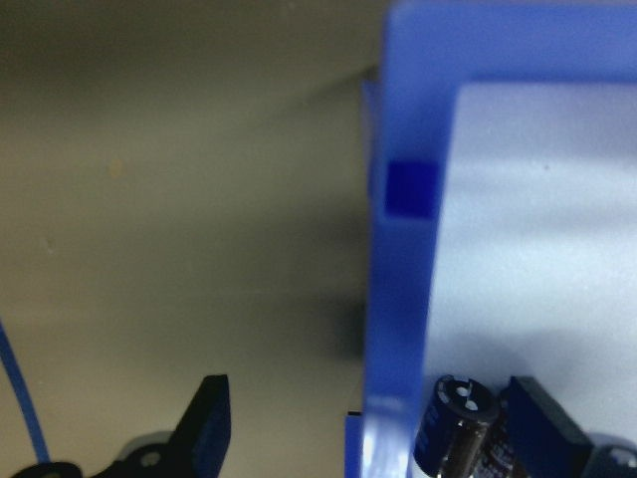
Depth reading at the spot at (132,206)?
Answer:
23.0 cm
please estimate depth for the spot at (248,205)
Answer:
22.6 cm
Range to the spot at (169,71)?
Answer:
20.5 cm
The spot at (300,296) is how far from the camera?
Answer:
24.4 cm
